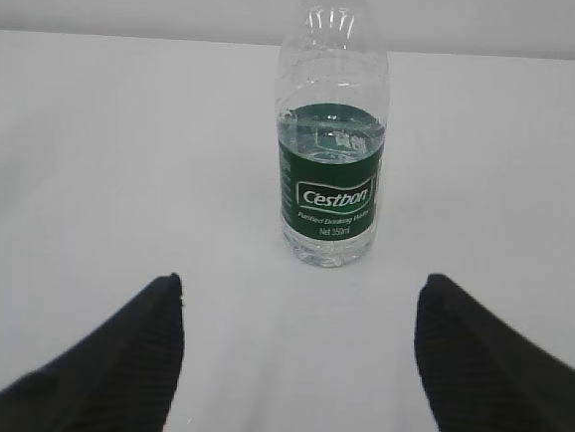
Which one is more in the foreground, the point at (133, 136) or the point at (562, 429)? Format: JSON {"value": "point at (562, 429)"}
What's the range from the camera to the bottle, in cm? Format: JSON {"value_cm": 23.3}
